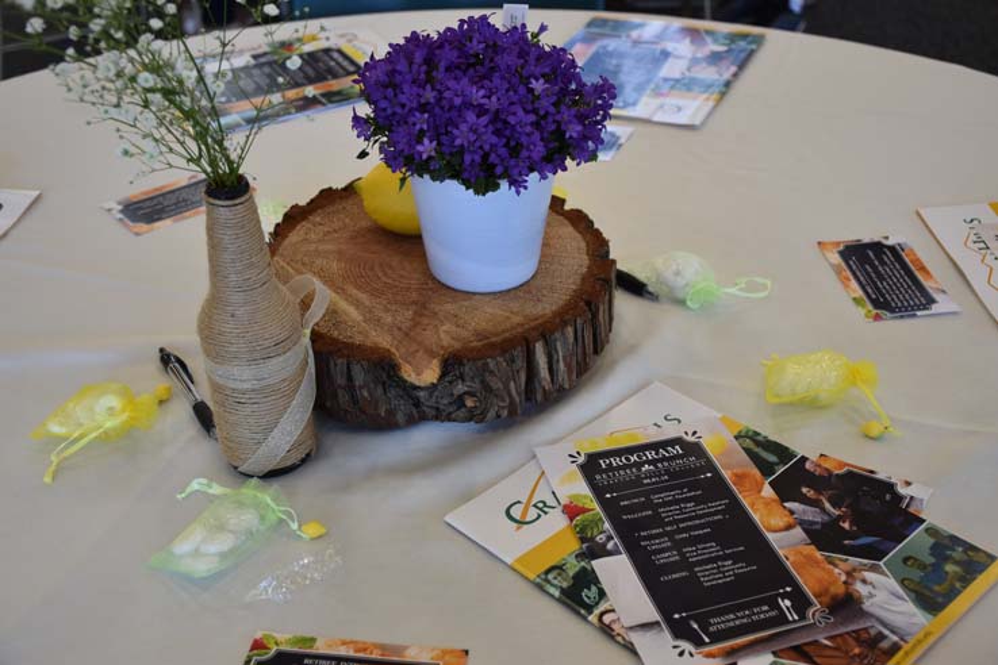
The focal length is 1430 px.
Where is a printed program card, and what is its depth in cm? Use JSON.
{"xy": [694, 537], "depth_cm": 94.3}
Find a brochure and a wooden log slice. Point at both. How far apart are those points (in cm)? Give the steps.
Brochure: pixel (555, 538), depth ≈ 94.8 cm
Wooden log slice: pixel (438, 323), depth ≈ 104.8 cm
Gap across the image ≈ 16.5 cm
Depth gap = 104.8 − 94.8 = 10.0 cm
Total distance = √(gap across the image² + depth gap²) = √(16.5² + 10.0²) = 19.3 cm
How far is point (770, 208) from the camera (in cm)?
129.4
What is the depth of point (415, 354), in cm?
101.8
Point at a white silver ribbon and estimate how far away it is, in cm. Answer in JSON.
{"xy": [277, 373], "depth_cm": 95.5}
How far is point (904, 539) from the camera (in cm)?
94.1
